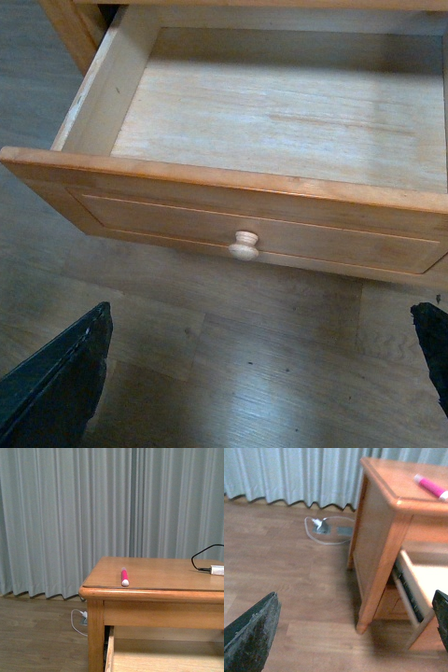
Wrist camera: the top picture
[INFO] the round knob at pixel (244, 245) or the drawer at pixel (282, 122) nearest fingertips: round knob
